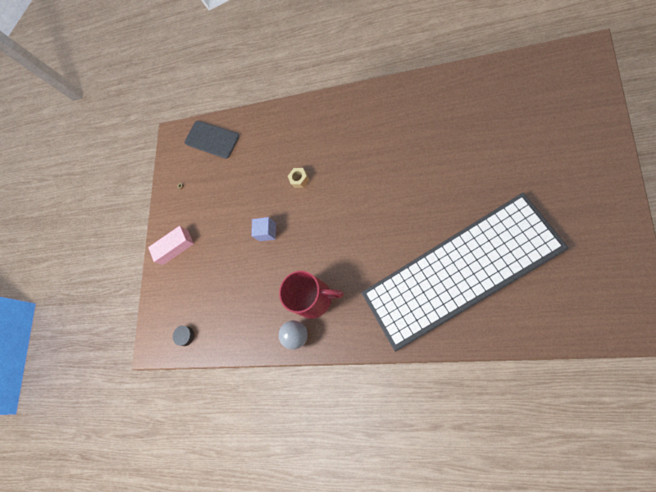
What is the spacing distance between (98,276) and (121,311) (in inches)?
9.75

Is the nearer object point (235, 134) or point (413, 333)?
point (413, 333)

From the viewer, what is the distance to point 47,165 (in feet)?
8.925

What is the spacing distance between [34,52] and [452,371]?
3.188 meters

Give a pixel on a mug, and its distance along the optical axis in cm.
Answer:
(305, 293), 97.5 cm

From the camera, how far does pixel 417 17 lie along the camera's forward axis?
7.211 ft

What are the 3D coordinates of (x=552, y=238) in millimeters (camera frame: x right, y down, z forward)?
(398, -14, 842)

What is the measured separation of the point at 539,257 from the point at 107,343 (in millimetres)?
2042

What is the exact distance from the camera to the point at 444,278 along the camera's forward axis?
88.0 centimetres

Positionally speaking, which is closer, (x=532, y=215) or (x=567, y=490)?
(x=532, y=215)

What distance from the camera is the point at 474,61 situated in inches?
39.56

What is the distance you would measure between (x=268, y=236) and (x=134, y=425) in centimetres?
150.8

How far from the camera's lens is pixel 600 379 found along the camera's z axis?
1570 millimetres

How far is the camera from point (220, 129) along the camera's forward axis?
1163mm

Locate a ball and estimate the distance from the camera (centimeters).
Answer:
(293, 334), 90.4 centimeters

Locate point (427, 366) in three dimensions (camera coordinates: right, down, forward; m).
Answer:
(0.368, 0.447, 1.754)

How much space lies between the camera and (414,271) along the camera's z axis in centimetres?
90.2

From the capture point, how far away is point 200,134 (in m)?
1.180

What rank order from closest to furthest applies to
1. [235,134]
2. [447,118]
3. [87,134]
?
[447,118] < [235,134] < [87,134]
